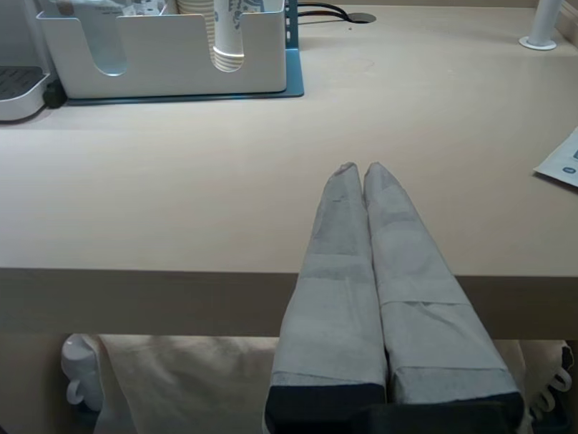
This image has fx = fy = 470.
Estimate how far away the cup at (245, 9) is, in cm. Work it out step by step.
Physical size: about 5.8 cm
Edges: (215, 11), (264, 9)
Size in the image = sqrt((264 - 215)^2 + (11 - 9)^2) = 49 px
Distance = focal length * physical size / size in the image = 470 * 5.8 / 49 = 55.6 cm
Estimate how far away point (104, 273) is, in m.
0.379
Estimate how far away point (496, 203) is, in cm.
44.3
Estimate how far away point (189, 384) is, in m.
0.712
